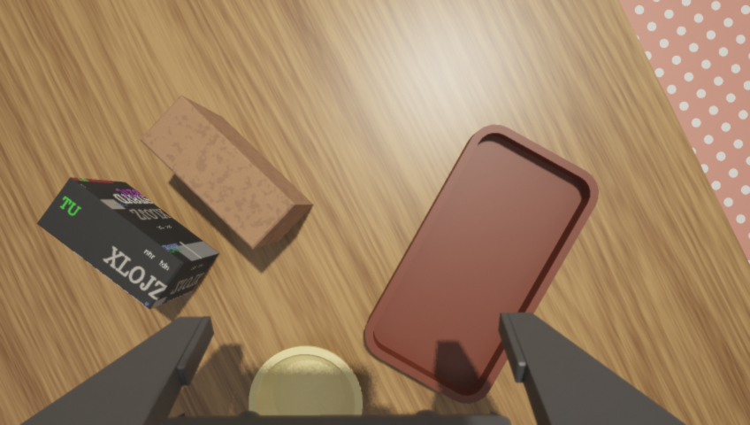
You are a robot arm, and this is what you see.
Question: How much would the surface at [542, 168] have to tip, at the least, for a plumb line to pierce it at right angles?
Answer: about 1°

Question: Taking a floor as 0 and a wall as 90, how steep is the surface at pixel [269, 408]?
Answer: about 43°

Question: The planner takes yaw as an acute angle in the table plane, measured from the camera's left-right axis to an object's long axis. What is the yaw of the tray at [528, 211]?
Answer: about 61°

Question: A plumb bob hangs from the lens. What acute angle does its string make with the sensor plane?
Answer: about 88°

